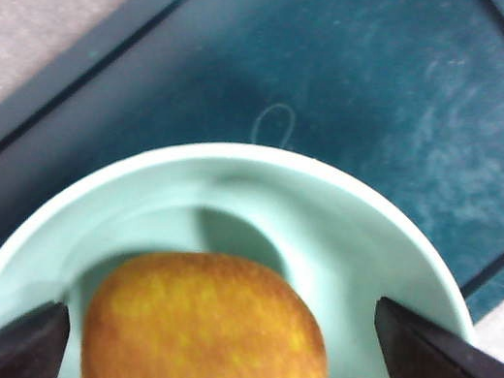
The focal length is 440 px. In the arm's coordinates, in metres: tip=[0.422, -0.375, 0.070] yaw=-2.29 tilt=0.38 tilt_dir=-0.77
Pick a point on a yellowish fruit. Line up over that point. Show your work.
Yellowish fruit: at (203, 346)
Going straight down, the gripper lands at: (227, 312)
Gap right in the image ≈ -0.006 m
Gap up in the image ≈ -0.005 m
Image right, in the arm's axes = (cos(yaw), sin(yaw)) = (cos(-2.29), sin(-2.29)) = (-0.659, -0.752)
Image up, in the arm's axes = (-sin(yaw), cos(yaw)) = (0.752, -0.659)
Move = gap right × image right + gap up × image up = -0.006 × (-0.659, -0.752) + (-0.005) × (0.752, -0.659) = (0.000, 0.008) m
New position = tip + move = (0.422, -0.375) + (0.000, 0.008) = (0.422, -0.367) m
Distance to move = √(0.000² + 0.008²) = 0.008 m
Lined up before the move (within 0.02 m)? 0.008 < 0.02, so yes
